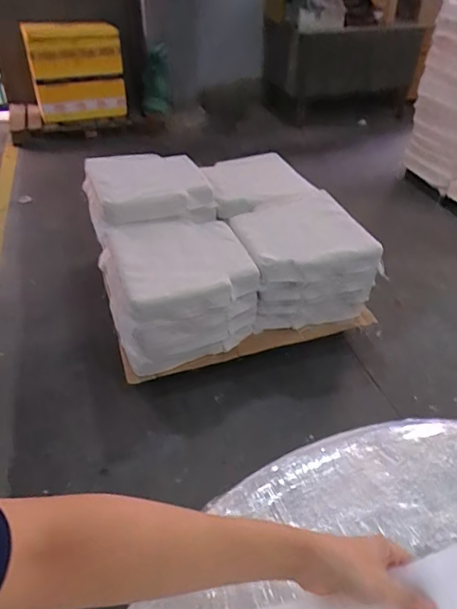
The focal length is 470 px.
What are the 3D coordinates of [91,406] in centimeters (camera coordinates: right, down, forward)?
(-53.7, 40.0, 182.9)

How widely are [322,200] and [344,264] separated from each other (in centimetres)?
28.7

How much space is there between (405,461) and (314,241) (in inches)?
45.39

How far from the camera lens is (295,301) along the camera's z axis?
6.133ft

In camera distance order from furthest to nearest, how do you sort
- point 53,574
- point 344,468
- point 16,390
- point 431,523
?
point 16,390 > point 344,468 > point 431,523 > point 53,574

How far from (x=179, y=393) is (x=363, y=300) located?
0.83 m

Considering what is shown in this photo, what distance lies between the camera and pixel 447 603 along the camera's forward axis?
450mm

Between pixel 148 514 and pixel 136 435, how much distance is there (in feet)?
4.55

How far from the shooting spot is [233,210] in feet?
6.73

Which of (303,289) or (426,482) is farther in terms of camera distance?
(303,289)

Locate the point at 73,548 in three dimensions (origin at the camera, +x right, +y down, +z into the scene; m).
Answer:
(-0.117, 0.185, 0.353)

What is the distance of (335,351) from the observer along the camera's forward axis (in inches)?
77.58

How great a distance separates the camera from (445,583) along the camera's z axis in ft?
1.51

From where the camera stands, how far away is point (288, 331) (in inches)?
75.55

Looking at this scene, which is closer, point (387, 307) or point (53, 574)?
point (53, 574)

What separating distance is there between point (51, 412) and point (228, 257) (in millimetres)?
939

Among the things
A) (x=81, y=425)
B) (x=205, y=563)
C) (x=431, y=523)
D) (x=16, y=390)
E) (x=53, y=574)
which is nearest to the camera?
(x=53, y=574)

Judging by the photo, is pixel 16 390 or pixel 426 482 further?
pixel 16 390

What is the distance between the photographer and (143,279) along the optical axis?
1.67 m

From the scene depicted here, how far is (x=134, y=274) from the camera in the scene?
1726mm

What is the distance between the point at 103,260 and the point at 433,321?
1495 millimetres

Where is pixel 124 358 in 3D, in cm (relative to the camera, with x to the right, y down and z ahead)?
(-39.1, 20.1, 175.0)

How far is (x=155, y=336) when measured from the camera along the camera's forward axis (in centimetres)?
168.1
